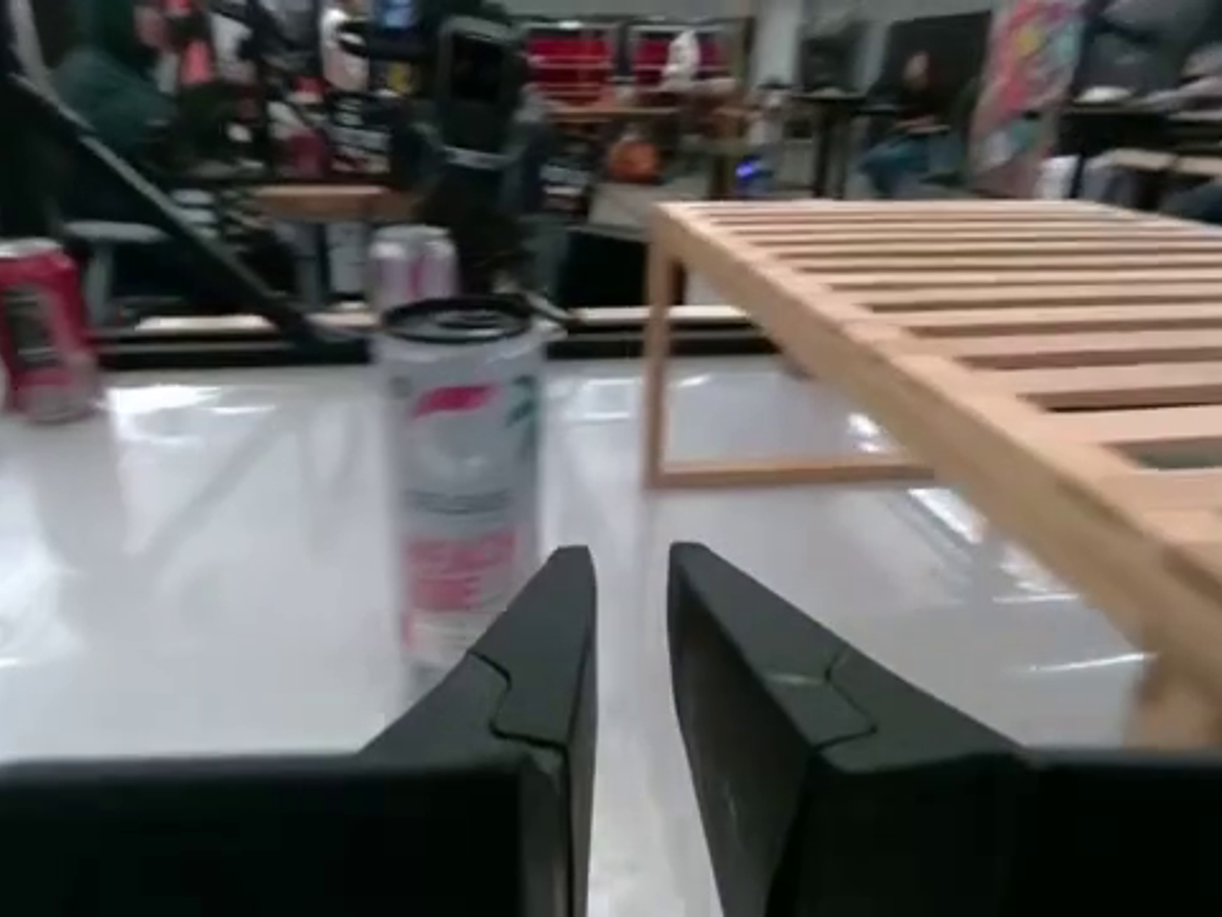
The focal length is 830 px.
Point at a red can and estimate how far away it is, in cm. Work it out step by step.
Position in the image: (24, 271)
Edge pixels: (17, 240), (55, 422)
Span in the image = √((55 - 17)² + (422 - 240)²) = 186 px
Real span ≈ 13.3 cm
Distance = focal length × real span / span in the image = 830 × 13.3 / 186 = 59.3 cm
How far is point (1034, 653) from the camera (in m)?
0.363
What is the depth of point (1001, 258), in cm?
32.2
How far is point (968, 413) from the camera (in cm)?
17.0
